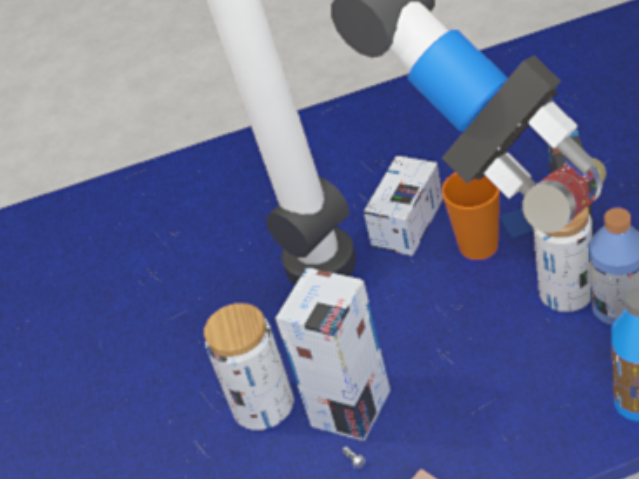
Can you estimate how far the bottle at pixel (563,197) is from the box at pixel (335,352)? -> 0.33 m
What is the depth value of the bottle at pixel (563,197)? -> 1.07 m
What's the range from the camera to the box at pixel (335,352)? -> 1.27 m
